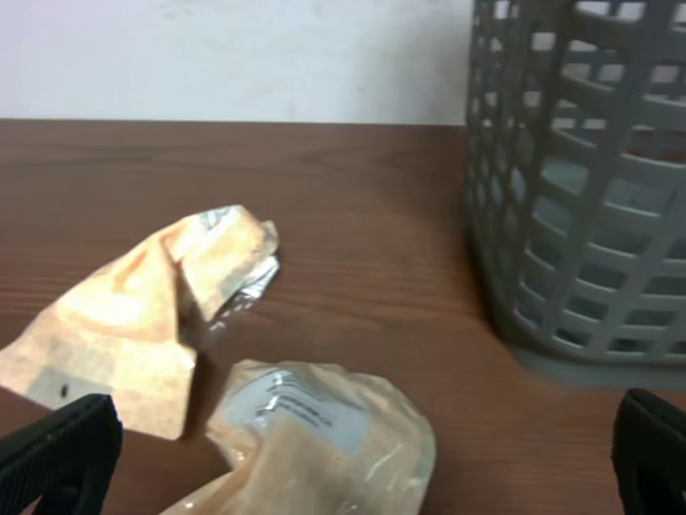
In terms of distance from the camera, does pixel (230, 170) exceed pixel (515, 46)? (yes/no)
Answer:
yes
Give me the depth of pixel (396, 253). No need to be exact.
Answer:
38 centimeters
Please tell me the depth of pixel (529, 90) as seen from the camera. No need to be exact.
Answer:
21 centimeters
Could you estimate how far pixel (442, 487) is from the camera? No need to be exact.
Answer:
23 centimeters
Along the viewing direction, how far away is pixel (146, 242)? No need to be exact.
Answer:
31 centimeters
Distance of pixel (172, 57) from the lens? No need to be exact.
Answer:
54 centimeters
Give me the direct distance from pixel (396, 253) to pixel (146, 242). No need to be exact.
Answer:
19 centimeters
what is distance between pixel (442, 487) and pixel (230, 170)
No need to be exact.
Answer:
37 centimeters
